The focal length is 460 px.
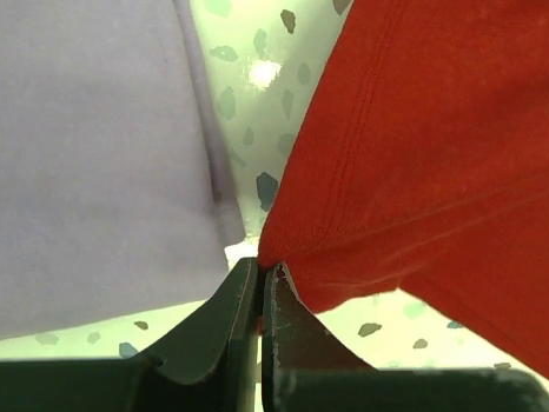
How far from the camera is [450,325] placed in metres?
0.295

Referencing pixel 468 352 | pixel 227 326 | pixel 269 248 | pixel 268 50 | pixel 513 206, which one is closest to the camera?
pixel 227 326

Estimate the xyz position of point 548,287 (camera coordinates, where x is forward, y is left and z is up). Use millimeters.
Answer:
(289, -176, -53)

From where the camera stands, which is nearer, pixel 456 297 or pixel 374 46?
pixel 374 46

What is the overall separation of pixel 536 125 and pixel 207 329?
226 millimetres

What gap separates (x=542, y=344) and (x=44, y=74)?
33.0 centimetres

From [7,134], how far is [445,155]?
21.1 centimetres

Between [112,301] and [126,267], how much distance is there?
0.020 m

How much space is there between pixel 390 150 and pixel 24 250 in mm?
182

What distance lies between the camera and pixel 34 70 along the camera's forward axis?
204 millimetres

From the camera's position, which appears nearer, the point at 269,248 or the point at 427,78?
the point at 269,248

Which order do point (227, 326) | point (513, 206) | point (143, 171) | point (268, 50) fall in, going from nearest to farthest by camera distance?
point (227, 326), point (143, 171), point (268, 50), point (513, 206)

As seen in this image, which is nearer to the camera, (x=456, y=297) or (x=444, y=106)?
(x=444, y=106)

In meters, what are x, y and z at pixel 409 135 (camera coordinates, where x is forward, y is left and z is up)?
(0.232, -0.069, 0.036)

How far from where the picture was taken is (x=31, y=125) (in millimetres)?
208

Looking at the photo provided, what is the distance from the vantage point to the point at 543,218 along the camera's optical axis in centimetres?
27.9

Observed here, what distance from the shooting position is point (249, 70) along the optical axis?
0.790ft

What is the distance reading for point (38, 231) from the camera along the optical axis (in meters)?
0.216

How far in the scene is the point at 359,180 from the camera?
0.721 ft

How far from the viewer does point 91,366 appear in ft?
0.112

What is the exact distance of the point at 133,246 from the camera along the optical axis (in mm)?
226

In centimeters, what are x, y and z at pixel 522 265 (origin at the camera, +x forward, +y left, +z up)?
(28.4, -15.6, -3.7)

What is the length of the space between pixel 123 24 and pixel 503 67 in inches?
7.67
